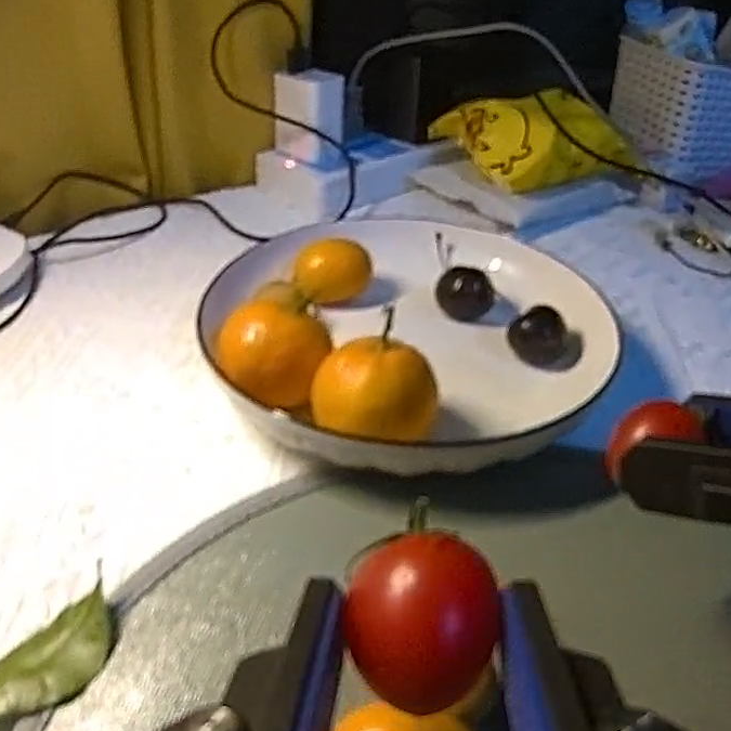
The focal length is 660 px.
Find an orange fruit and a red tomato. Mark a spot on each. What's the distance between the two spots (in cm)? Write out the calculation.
Orange fruit: at (273, 351), depth ≈ 22.9 cm
Red tomato: at (423, 600), depth ≈ 11.1 cm
Difference in the image plane ≈ 7.8 cm
Depth difference = 22.9 − 11.1 = 11.8 cm
Distance = √(difference in the image plane² + depth difference²) = √(7.8² + 11.8²) = 14.1 cm
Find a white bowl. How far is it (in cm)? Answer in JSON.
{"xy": [503, 409], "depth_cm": 26.6}
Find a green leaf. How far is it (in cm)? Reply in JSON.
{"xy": [56, 658], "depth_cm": 16.7}
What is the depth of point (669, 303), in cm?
35.9
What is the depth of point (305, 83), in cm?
36.5
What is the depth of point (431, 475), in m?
0.242
